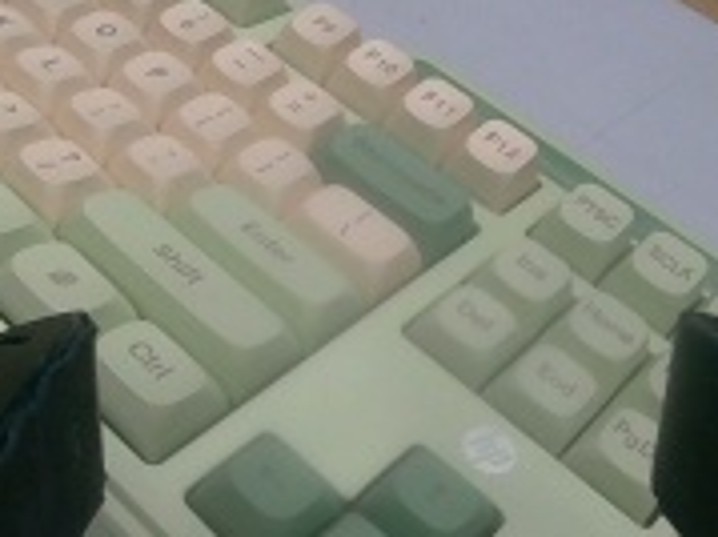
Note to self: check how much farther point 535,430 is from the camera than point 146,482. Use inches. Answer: 1
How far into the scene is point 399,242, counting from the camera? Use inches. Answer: 7
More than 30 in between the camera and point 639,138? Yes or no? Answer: no
